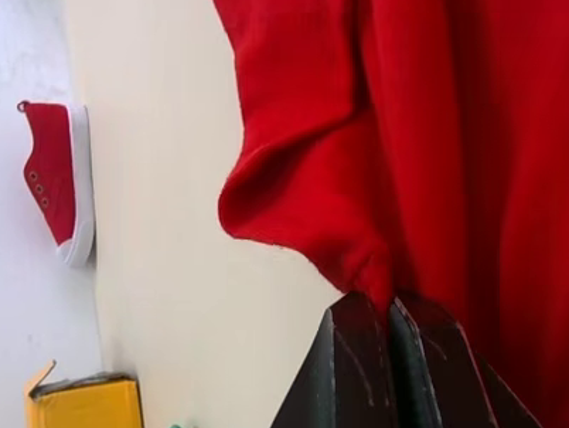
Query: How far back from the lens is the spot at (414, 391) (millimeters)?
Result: 66mm.
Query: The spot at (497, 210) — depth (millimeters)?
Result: 89mm.
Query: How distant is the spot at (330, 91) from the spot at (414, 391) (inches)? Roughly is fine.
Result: 3in.
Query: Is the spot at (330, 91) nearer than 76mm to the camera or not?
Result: Nope.
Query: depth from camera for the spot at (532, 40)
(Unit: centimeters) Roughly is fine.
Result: 8cm.
